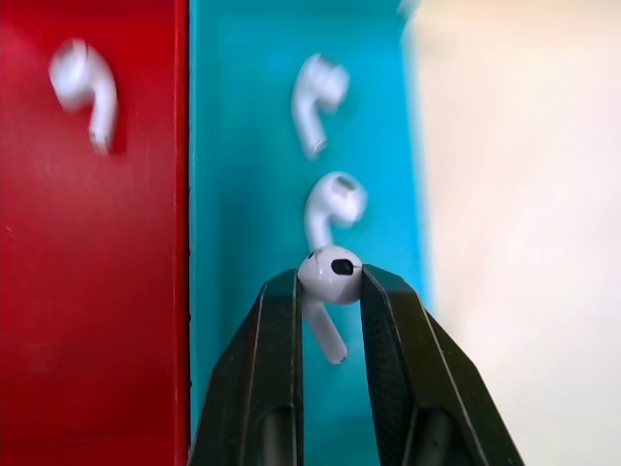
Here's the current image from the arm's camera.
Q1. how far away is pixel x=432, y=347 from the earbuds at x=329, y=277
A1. 1.3 inches

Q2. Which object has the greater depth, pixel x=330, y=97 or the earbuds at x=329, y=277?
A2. pixel x=330, y=97

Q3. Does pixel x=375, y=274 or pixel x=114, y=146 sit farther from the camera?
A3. pixel x=114, y=146

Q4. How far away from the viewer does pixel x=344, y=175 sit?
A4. 5.4 inches

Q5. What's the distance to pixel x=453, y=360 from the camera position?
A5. 2.5 inches

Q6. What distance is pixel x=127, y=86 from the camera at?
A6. 5.4 inches

